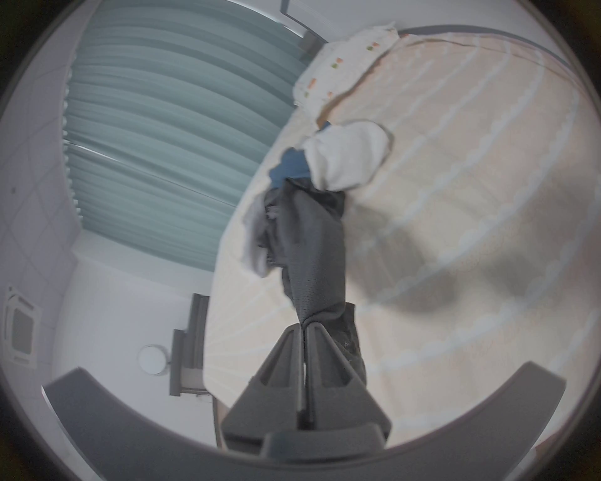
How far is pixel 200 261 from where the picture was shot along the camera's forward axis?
251.1 cm

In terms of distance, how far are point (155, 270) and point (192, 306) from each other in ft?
2.899

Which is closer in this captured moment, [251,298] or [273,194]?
[273,194]

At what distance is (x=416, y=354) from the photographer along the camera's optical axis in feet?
0.409

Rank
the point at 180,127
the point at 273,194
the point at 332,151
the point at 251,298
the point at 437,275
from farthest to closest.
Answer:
the point at 180,127, the point at 251,298, the point at 273,194, the point at 332,151, the point at 437,275

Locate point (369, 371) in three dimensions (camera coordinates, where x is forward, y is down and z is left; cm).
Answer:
(15.7, 16.1, -8.5)

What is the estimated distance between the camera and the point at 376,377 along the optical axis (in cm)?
14.7

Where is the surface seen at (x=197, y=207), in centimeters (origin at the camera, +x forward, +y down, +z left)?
(169.6, -39.0, 121.6)

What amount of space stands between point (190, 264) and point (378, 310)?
10.273 feet

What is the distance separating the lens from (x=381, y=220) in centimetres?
21.4

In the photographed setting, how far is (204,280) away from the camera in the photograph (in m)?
2.615

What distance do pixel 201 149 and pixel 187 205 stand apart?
729 mm

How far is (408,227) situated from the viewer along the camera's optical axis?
0.177 metres

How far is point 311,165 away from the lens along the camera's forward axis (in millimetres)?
240

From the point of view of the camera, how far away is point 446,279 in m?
0.126

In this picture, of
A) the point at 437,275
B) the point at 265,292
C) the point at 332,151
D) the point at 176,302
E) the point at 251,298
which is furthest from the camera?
the point at 176,302

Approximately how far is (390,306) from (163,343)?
3.267 m

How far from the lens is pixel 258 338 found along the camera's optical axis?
0.403 m

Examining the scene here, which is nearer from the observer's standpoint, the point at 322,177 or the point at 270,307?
the point at 322,177

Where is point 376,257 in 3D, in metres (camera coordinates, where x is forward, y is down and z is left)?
(0.206, 0.022, -0.103)

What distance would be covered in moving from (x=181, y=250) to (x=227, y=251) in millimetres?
1740

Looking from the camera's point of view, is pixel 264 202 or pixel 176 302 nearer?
pixel 264 202

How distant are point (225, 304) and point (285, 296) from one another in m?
0.597
